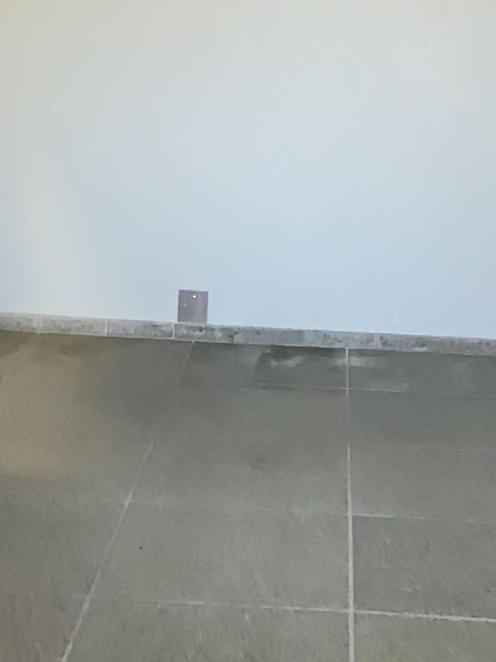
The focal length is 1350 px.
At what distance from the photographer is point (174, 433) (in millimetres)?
4733

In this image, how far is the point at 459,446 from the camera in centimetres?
471

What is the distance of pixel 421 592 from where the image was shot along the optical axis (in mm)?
3576

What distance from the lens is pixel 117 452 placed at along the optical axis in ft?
14.9
